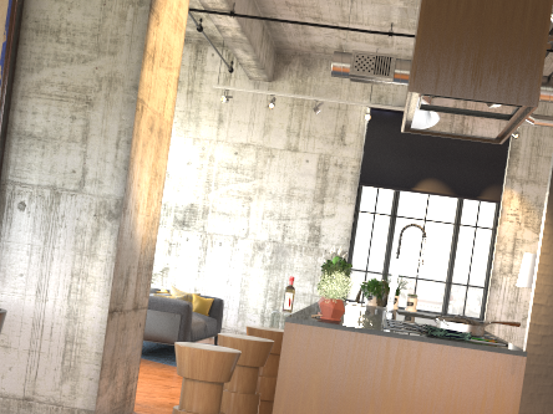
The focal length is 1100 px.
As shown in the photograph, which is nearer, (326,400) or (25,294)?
(326,400)

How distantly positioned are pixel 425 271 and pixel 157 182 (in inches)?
413

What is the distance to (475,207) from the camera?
1944 centimetres

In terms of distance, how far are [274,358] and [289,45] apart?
36.2 feet

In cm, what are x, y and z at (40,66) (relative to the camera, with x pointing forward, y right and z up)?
(865, -184, 109)

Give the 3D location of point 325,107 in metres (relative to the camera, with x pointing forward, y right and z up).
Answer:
(19.69, 0.86, 1.74)

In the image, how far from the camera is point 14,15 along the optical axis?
8.56m

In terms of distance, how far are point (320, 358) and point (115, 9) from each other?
4.00m

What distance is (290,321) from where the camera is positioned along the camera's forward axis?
5726 millimetres

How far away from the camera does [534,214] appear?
1924 cm

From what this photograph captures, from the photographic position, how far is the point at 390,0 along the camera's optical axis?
1532cm

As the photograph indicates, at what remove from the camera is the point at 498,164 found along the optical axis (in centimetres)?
1933

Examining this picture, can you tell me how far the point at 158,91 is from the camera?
9.30 meters

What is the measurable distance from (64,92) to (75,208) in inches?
35.5

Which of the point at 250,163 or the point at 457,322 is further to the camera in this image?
the point at 250,163

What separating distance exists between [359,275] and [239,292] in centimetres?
214

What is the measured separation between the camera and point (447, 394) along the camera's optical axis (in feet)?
18.5

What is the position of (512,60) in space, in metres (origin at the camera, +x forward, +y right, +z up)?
(5.77, 1.21, 0.75)

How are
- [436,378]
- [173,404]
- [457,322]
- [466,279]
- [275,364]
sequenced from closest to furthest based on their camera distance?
1. [436,378]
2. [457,322]
3. [275,364]
4. [173,404]
5. [466,279]

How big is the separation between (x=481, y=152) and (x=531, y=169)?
2.96 feet

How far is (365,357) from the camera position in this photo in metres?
5.68

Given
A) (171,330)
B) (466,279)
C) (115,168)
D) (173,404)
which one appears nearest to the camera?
(115,168)
